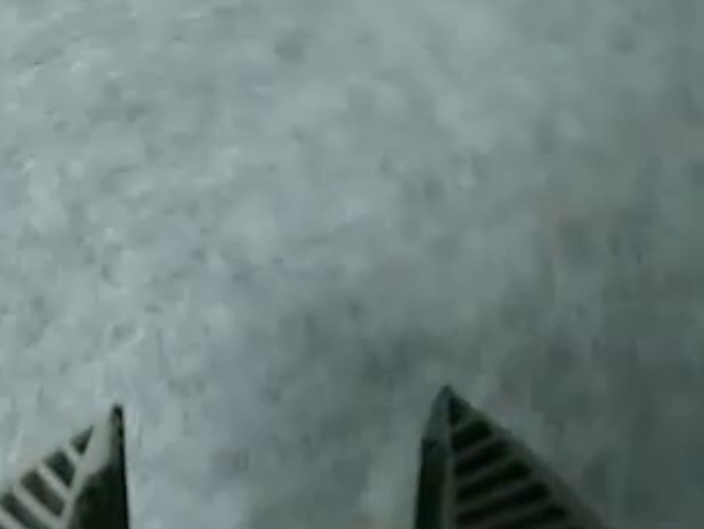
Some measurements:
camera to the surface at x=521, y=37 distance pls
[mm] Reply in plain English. The surface at x=521, y=37 sits 205 mm from the camera.
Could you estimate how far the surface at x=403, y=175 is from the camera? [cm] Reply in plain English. The distance from the camera to the surface at x=403, y=175 is 20.4 cm.
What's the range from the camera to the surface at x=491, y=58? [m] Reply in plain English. From where the picture was taken, the surface at x=491, y=58 is about 0.206 m away.
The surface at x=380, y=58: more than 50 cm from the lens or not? No.
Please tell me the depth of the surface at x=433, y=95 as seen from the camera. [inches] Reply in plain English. From the viewpoint of this photo, the surface at x=433, y=95 is 8.2 in away.
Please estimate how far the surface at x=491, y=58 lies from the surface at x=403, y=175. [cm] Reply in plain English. A straight line from the surface at x=491, y=58 to the surface at x=403, y=175 would be 2.8 cm long.
